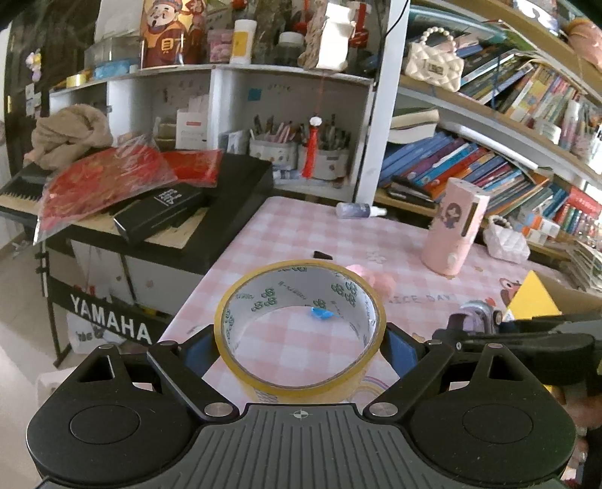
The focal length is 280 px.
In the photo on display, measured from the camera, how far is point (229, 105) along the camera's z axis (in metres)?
0.702

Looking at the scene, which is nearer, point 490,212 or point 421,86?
point 421,86

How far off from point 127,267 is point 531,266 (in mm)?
1367

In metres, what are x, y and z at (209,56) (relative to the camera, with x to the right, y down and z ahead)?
(-0.242, -0.528, 0.562)

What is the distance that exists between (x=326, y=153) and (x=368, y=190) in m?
0.197

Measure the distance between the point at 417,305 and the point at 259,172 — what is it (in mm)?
420

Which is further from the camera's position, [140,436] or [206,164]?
[206,164]

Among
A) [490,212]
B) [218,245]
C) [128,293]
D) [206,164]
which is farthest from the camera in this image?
[128,293]

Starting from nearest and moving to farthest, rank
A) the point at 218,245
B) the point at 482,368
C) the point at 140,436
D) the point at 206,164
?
the point at 140,436 → the point at 482,368 → the point at 218,245 → the point at 206,164

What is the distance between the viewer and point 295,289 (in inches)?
6.28

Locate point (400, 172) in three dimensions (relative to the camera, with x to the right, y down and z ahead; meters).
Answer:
(0.244, -0.217, 0.647)

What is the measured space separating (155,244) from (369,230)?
1.321 feet

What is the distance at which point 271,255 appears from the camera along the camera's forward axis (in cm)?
44.0

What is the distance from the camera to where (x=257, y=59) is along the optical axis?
0.575 metres

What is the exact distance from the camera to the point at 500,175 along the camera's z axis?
586 millimetres

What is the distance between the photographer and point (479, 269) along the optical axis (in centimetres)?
50.3

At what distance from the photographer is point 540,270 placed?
22.08 inches

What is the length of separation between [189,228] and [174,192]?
3.02 inches

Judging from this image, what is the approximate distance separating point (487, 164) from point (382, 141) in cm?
31.2

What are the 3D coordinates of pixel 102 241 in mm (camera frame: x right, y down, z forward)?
(-366, -33, 421)

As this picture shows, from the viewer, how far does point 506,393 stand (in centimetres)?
5.5

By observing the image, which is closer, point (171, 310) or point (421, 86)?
point (421, 86)

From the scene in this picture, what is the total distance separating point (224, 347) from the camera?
0.115 metres
